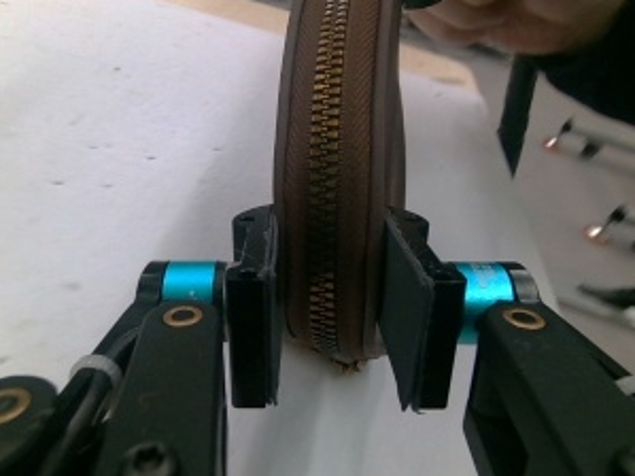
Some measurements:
[request] Find the distance between the spot at column 149, row 194 and the spot at column 534, row 188. I need it in cm.
[reply] ~171.9 cm
[request] Estimate depth: the spot at column 200, row 400. I need it in cm.
[reply] That's 5.4 cm.
[request] Give the depth of the spot at column 149, row 194 relative to the camera. I need it in cm.
[reply] 19.2 cm.
[request] For the spot at column 534, row 188 and the spot at column 92, row 328, which is farther from the camera?
[reply] Looks like the spot at column 534, row 188.
[request] For this image, determine the depth of the spot at column 438, row 141. I need it in cm.
[reply] I'd say 29.2 cm.
[request] Need depth of the spot at column 66, row 334 from the camera. I need it in cm.
[reply] The camera is 13.9 cm from the spot at column 66, row 334.
[request] From this vantage point, how far off is the spot at column 83, row 251? I need it in cm.
[reply] I'd estimate 16.2 cm.
[request] What's the spatial distance between the spot at column 200, row 400 and the spot at column 438, row 141? I need it in cm.
[reply] Somewhere around 26.6 cm.
